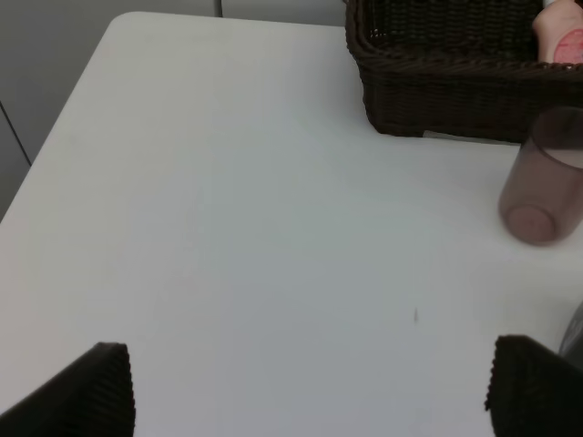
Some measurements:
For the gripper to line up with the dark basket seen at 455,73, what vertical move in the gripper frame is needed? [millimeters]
up: 10 mm

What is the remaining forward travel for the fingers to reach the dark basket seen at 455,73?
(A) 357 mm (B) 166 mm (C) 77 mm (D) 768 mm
(A)

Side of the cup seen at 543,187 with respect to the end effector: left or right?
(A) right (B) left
(A)

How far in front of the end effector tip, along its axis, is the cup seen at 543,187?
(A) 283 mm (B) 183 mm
(A)

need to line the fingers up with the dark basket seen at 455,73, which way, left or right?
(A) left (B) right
(B)

